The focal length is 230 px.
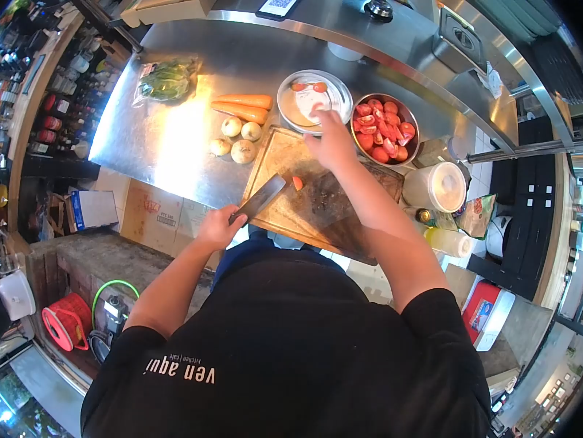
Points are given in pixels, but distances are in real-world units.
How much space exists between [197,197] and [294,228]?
31.8 cm

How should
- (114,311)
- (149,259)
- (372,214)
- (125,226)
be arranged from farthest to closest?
1. (125,226)
2. (149,259)
3. (114,311)
4. (372,214)

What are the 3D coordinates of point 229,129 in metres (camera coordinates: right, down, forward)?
(-0.177, -0.262, 0.604)

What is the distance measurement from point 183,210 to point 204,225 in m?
1.001

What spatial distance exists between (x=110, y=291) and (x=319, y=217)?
99.1 cm

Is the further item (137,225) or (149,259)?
(137,225)

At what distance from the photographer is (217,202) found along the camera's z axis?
0.665 m

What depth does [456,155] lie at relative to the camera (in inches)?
18.33

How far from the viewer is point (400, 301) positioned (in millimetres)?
332

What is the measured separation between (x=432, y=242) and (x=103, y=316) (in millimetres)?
1475

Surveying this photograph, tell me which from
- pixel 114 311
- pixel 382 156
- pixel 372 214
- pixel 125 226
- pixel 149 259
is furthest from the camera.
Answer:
pixel 125 226

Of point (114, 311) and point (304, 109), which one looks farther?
point (114, 311)

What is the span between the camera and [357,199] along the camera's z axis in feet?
1.395

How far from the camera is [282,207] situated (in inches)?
25.36

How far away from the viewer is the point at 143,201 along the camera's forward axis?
136.5cm

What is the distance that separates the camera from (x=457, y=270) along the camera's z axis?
1644mm

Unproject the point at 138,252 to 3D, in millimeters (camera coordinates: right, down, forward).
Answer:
(-1020, 229, 1236)

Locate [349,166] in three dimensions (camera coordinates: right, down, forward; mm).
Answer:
(119, -107, 440)

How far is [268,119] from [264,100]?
6.1cm

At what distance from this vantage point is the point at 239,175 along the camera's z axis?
0.650 m

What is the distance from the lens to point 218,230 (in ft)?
1.746

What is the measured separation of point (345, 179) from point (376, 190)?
0.070m

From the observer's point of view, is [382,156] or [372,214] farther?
[382,156]
